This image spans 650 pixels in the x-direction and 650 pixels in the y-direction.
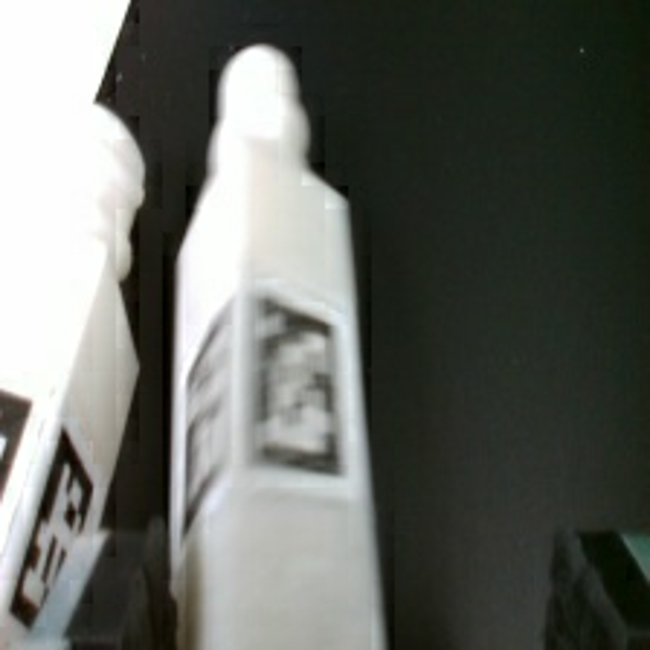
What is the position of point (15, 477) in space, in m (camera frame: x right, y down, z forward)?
(-0.052, 0.015, 0.076)

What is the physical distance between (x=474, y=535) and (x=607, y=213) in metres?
0.09

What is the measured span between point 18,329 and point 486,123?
0.14m

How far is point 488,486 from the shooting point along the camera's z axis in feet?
0.39

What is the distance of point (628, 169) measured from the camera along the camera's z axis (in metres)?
0.16

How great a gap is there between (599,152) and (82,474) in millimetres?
168

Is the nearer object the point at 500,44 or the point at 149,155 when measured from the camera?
the point at 149,155

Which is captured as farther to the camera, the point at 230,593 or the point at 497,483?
the point at 497,483

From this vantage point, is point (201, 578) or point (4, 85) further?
point (4, 85)

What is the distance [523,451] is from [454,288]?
3.2 cm

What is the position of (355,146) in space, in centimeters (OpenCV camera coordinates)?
(0.8, -3.2, 14.9)

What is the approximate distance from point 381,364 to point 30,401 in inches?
3.18

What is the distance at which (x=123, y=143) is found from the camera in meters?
0.11

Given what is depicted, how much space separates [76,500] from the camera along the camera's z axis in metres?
0.09

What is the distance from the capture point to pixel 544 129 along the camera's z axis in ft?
0.53

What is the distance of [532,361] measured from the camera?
0.13 m

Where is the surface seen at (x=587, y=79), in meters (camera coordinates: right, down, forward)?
(0.097, -0.051, 0.173)

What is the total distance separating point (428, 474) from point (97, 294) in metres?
0.08

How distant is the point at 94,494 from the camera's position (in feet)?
0.32

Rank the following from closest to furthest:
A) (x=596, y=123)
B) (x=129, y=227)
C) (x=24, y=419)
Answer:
(x=24, y=419), (x=129, y=227), (x=596, y=123)

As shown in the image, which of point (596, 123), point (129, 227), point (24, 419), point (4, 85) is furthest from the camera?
point (596, 123)

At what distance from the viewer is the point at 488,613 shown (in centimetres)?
11.0

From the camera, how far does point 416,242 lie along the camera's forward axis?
0.461 ft
